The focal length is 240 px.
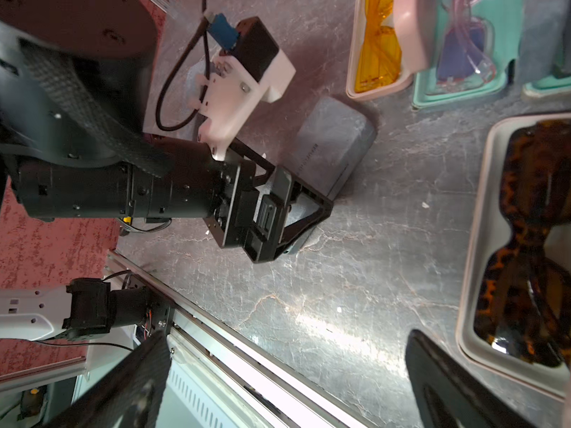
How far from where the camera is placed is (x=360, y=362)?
23.1 cm

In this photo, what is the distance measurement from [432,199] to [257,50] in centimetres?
18.5

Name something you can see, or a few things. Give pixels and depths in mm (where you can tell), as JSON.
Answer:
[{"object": "open pink glasses case", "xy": [477, 237]}, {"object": "worktop", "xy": [355, 296], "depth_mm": 242}, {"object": "lone open case", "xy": [480, 207], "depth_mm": 184}]

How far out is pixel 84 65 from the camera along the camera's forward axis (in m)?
0.088

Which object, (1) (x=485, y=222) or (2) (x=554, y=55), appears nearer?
(2) (x=554, y=55)

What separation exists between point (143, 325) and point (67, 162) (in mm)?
454

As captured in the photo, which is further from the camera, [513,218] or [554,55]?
[513,218]

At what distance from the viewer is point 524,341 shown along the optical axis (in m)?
0.156

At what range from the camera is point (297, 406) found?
265 mm

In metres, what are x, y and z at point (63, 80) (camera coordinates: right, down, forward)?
(-0.082, -0.046, 0.087)

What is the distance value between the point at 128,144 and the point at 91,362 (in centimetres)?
79.9

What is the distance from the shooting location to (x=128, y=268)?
59.8cm

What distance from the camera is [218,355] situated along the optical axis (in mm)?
352

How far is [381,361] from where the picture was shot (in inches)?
8.63

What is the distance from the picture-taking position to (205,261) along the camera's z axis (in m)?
0.402

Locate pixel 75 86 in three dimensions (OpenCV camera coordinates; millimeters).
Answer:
(-79, -45, 90)

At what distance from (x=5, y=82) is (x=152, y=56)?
54mm

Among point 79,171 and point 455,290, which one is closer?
point 79,171
